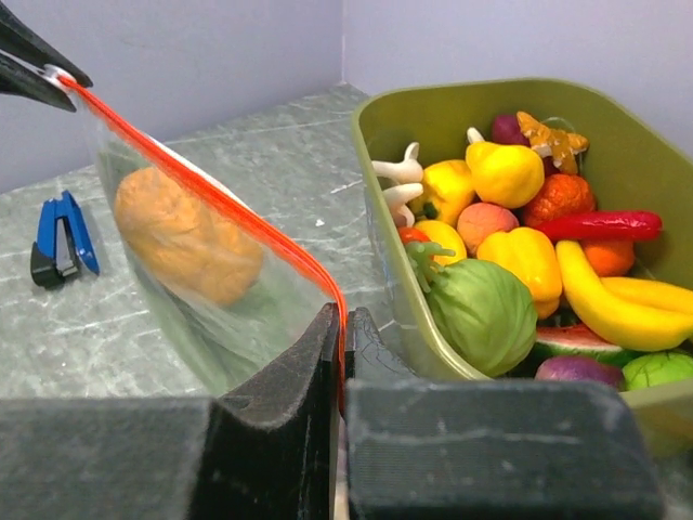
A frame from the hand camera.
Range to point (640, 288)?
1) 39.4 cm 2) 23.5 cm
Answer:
1) 39.4 cm
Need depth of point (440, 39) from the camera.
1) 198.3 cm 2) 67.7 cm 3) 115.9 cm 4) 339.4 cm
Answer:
2) 67.7 cm
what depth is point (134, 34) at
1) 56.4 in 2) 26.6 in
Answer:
2) 26.6 in
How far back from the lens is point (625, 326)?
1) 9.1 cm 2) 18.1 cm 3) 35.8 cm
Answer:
3) 35.8 cm
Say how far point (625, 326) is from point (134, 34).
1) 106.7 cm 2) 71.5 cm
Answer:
2) 71.5 cm
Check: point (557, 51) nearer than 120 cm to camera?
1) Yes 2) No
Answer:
1) Yes
